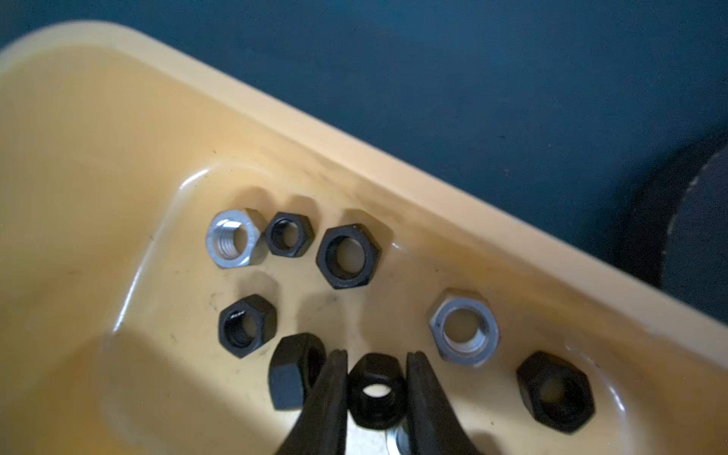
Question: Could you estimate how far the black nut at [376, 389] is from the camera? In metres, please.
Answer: 0.093

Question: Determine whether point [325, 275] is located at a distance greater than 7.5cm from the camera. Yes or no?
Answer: Yes.

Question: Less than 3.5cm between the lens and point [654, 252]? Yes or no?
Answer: No.

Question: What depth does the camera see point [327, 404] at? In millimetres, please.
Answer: 69

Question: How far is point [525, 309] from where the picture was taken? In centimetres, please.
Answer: 10.1

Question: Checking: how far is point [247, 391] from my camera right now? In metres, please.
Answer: 0.116

